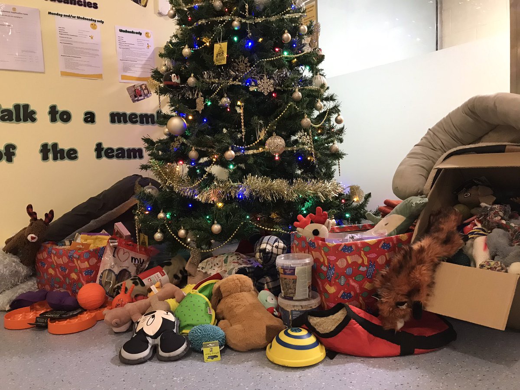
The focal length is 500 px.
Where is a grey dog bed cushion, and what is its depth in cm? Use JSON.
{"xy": [101, 211], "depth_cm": 236.4}
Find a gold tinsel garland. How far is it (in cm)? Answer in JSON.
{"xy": [245, 187], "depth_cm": 198.3}
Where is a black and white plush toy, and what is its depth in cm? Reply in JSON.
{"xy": [153, 337], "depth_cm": 153.7}
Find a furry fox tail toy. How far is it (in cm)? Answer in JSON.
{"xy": [416, 270], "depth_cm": 142.6}
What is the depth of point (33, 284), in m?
2.17
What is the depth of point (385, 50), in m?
2.78
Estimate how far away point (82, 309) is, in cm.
185.6
